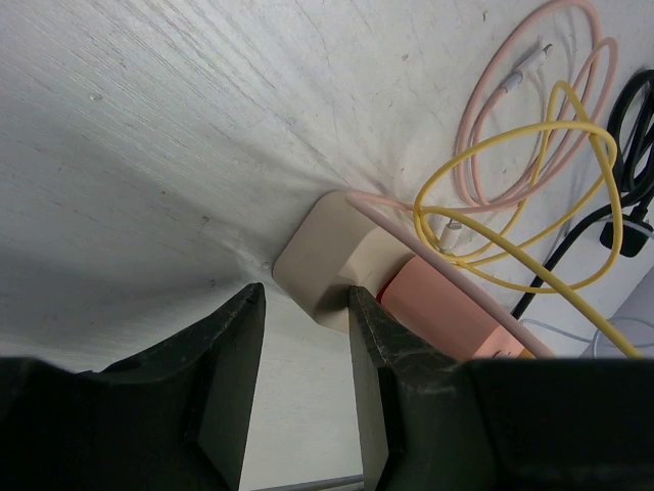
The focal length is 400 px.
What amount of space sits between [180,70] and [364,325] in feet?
0.27

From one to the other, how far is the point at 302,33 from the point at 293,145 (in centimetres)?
3.4

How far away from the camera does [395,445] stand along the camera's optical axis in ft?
0.20

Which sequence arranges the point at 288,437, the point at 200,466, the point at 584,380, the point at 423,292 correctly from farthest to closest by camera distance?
1. the point at 288,437
2. the point at 423,292
3. the point at 200,466
4. the point at 584,380

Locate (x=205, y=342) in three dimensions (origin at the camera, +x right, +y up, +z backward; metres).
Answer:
(-0.026, -0.021, -0.091)

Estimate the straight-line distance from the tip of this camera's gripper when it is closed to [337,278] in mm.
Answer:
14

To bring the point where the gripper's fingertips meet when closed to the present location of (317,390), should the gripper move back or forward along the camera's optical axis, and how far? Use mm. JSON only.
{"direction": "forward", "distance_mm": 80}

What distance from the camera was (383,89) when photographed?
14.8 cm

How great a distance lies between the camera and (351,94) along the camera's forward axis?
5.52 inches

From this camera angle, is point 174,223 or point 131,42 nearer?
point 131,42

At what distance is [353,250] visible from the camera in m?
0.14

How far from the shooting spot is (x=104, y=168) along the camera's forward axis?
0.346ft

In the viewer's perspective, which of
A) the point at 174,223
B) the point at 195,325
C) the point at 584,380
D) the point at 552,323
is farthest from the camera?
the point at 552,323

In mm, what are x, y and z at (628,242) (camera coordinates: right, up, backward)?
(307, 6, -393)

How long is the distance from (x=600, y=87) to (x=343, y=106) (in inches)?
8.10

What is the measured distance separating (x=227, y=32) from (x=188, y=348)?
0.269 feet

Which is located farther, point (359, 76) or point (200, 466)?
point (359, 76)

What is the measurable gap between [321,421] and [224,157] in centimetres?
19.0

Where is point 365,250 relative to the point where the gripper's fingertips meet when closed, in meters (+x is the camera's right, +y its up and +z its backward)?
(0.022, 0.016, 0.005)

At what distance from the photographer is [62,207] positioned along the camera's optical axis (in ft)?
0.34

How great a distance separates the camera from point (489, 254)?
0.889 feet

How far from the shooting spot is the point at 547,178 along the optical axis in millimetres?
259

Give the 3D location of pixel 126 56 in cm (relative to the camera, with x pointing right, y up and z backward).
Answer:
(-4.7, 4.6, -9.6)

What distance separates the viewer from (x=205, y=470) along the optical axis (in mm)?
80

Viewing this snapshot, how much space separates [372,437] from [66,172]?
0.10m

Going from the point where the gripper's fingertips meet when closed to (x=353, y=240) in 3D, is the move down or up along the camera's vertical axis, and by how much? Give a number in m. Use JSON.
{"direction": "up", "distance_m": 0.020}
